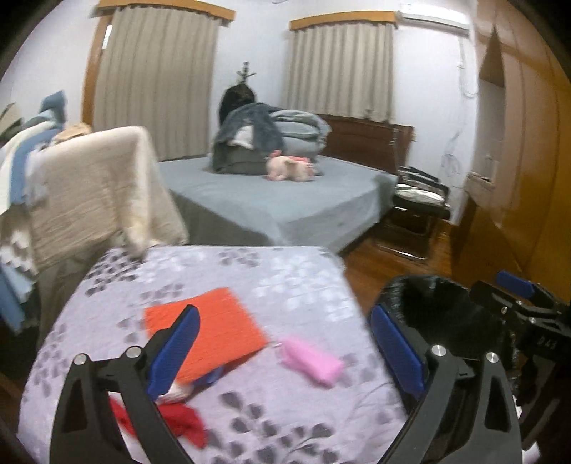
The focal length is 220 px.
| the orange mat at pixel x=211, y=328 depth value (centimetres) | 23.5 |
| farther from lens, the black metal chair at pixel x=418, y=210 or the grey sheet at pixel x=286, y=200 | black metal chair |
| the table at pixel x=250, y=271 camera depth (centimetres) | 43.4 |
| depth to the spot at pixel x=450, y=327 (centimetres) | 38.8 |
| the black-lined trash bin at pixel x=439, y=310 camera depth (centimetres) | 41.2 |
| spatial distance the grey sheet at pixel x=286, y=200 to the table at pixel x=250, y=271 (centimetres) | 57.8 |
